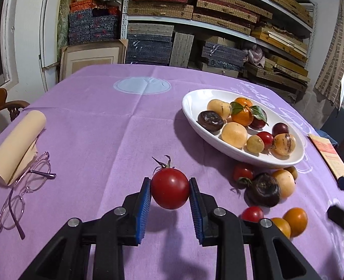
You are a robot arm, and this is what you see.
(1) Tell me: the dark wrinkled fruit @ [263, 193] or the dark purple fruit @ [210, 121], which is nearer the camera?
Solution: Closer: the dark wrinkled fruit
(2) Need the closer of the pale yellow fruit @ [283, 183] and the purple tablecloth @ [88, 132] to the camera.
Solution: That would be the pale yellow fruit.
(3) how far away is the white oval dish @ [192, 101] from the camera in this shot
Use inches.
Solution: Looks like 11.8 inches.
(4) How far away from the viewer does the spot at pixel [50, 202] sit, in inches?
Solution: Maybe 5.1 inches.
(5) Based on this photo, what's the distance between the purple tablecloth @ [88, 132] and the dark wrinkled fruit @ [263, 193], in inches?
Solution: approx 10.8 inches
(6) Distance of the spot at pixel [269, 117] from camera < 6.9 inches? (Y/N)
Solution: N.
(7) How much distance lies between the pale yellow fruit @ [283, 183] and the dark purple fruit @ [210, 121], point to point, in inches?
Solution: About 5.7 inches.
